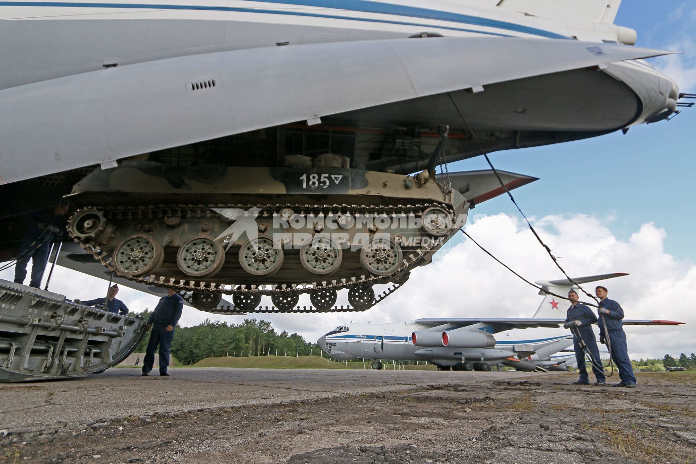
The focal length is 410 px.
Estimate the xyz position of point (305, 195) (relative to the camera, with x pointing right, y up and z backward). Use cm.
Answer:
(-67, 58, -642)

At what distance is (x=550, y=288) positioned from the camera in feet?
78.7

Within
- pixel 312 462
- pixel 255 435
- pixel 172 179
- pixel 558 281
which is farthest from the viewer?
pixel 558 281

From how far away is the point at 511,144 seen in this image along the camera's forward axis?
786 cm

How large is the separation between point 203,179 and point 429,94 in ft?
11.7

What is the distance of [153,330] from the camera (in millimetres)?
7418

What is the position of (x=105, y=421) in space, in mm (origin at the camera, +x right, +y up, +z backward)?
(-1430, -1116, -2396)

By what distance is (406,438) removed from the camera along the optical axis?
2158 mm

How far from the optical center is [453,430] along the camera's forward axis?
7.84ft

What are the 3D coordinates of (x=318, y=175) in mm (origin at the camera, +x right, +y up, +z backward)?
(-470, 891, -6457)

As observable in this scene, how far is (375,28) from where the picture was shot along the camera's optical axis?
7.07m

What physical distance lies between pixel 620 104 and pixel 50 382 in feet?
31.6

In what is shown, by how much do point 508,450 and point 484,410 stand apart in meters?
1.41

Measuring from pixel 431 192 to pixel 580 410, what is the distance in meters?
4.13

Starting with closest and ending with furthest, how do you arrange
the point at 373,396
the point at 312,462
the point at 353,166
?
the point at 312,462
the point at 373,396
the point at 353,166

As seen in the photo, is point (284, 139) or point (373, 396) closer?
point (373, 396)

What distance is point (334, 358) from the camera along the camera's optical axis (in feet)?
74.3

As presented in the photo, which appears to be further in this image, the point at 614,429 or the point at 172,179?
the point at 172,179

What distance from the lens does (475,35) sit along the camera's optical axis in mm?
7105

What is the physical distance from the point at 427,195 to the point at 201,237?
3730 millimetres

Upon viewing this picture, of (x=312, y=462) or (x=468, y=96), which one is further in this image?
(x=468, y=96)

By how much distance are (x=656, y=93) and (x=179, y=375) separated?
9.87 m

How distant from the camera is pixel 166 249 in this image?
6.50 meters
